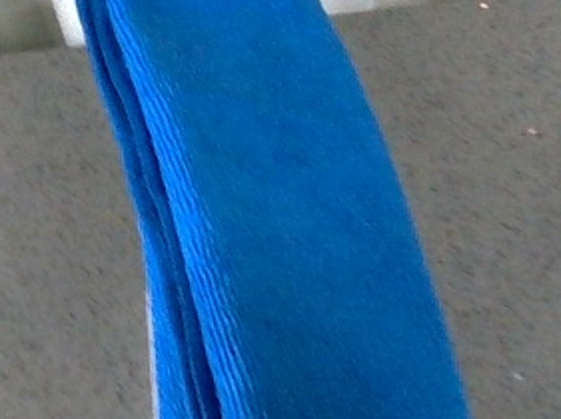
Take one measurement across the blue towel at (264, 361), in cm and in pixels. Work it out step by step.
Physical size ≈ 8.7 cm
Edge pixels: (158, 383), (444, 326)
Size in the image = √((444 − 158)² + (383 − 326)²) = 292 px
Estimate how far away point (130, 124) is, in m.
0.257
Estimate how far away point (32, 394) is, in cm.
38.4
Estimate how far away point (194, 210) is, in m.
0.224
